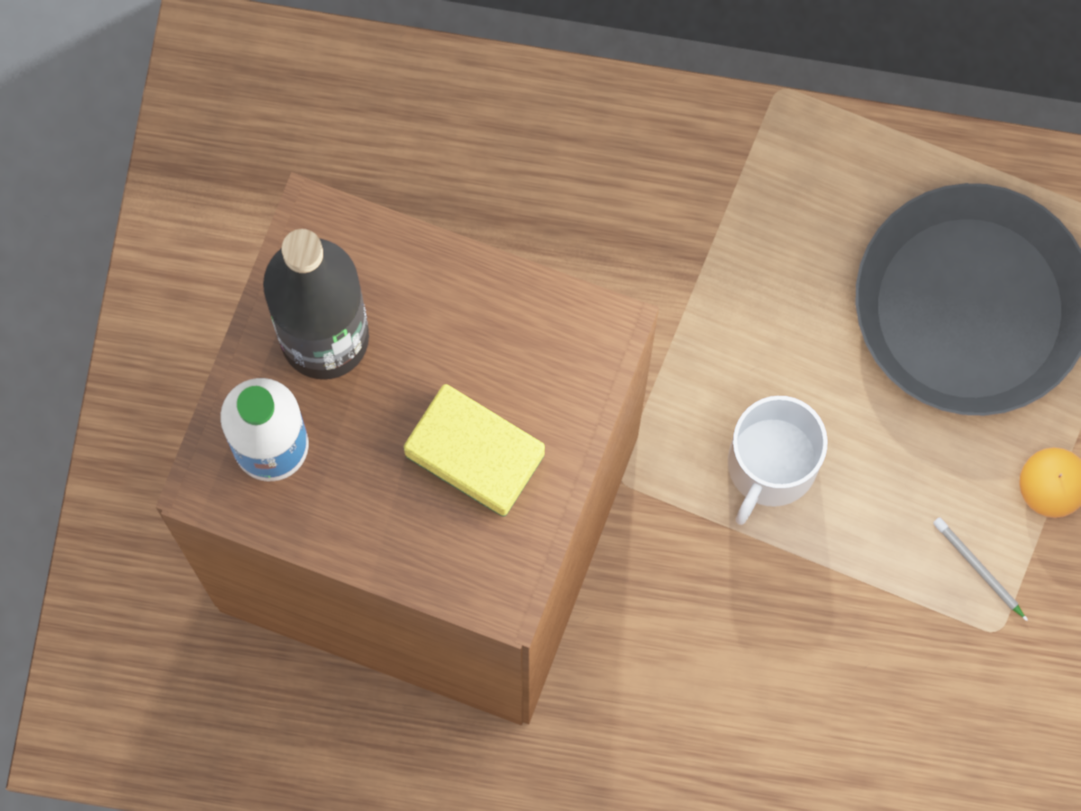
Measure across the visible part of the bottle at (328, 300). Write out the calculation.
Real size ≈ 7.3 cm
Endpoints: (270, 315), (360, 292)
Apparent size = √((360 - 270)² + (315 - 292)²) = 93 px
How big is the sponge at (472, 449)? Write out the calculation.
Real size ≈ 10.2 cm
Endpoints: (422, 418), (526, 482)
Apparent size = √((526 - 422)² + (482 - 418)²) = 122 px
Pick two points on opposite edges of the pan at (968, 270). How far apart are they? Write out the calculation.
Real size ≈ 23.7 cm
Endpoints: (968, 183), (968, 414)
Apparent size = 414 - 183 = 231 px
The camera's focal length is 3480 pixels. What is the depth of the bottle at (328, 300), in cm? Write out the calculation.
Depth = focal length · real size / apparent size = 3480 · 7.3 / 93 = 273.2 cm
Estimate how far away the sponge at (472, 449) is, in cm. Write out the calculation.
Depth = focal length · real size / apparent size = 3480 · 10.2 / 122 = 291.0 cm
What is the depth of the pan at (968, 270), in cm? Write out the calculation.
Depth = focal length · real size / apparent size = 3480 · 23.7 / 231 = 357.0 cm
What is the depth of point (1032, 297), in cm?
353.0
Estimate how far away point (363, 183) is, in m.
3.557
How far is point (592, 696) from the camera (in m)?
3.451
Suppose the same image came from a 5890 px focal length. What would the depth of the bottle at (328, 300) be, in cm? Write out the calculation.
Depth = focal length · real size / apparent size = 5890 · 7.3 / 93 = 462.3 cm
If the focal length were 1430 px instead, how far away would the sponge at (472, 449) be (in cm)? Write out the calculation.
Depth = focal length · real size / apparent size = 1430 · 10.2 / 122 = 119.6 cm
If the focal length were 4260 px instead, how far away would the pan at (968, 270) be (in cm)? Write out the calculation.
Depth = focal length · real size / apparent size = 4260 · 23.7 / 231 = 437.1 cm
